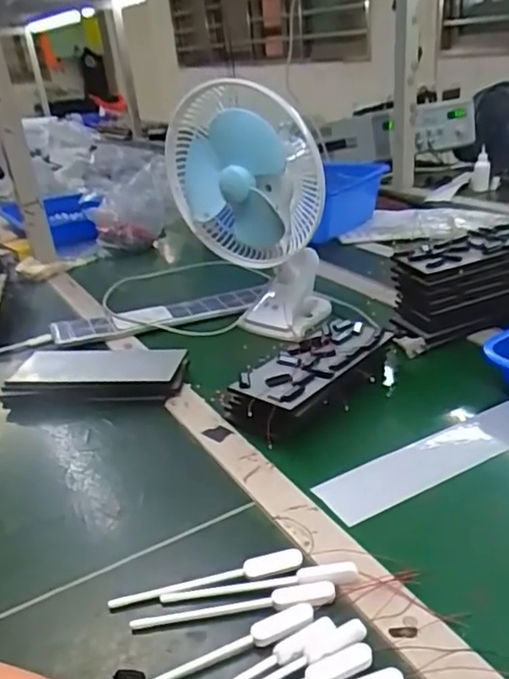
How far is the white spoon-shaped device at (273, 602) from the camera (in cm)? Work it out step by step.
Endpoints: (129, 623), (336, 591)
Physical size ≈ 14.9 cm
Size in pixels = √((336 - 129)² + (623 - 591)²) = 209 px
Focal length ≈ 610 px
Distance = focal length × physical size / size in pixels = 610 × 14.9 / 209 = 43.5 cm
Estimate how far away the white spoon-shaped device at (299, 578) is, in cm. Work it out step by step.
Endpoints: (159, 601), (358, 570)
Physical size ≈ 14.9 cm
Size in pixels = √((358 - 159)² + (601 - 570)²) = 201 px
Distance = focal length × physical size / size in pixels = 610 × 14.9 / 201 = 45.2 cm
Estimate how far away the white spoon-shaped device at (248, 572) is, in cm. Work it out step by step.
Endpoints: (108, 606), (302, 557)
Physical size ≈ 15.2 cm
Size in pixels = √((302 - 108)² + (606 - 557)²) = 200 px
Distance = focal length × physical size / size in pixels = 610 × 15.2 / 200 = 46.4 cm
